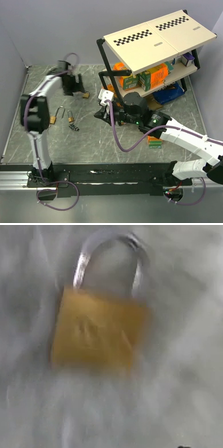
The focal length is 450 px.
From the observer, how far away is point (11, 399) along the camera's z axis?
0.191 metres

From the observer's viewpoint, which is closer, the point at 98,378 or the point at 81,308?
the point at 81,308

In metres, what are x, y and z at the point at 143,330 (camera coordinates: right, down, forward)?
(0.014, -0.002, 0.201)

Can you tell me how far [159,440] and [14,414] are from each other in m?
0.076

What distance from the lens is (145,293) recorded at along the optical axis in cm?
20.0

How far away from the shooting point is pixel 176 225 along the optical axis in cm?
19.6

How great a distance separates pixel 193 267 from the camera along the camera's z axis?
204mm

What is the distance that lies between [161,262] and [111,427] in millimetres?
79

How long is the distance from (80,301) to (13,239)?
34 mm

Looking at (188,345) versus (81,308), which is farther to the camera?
(188,345)

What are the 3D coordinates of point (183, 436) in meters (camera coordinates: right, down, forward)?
(0.037, 0.051, 0.228)

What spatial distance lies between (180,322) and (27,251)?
76 mm

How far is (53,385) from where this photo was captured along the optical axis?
196mm

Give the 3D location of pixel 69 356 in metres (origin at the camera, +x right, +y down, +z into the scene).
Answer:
(-0.018, 0.009, 0.185)

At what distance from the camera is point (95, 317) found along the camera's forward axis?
182 millimetres

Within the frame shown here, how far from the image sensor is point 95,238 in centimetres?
18.5

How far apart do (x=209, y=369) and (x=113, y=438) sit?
2.27 inches

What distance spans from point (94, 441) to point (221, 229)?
0.363 feet

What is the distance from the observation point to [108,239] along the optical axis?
18.7 cm

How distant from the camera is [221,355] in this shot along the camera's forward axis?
222 millimetres
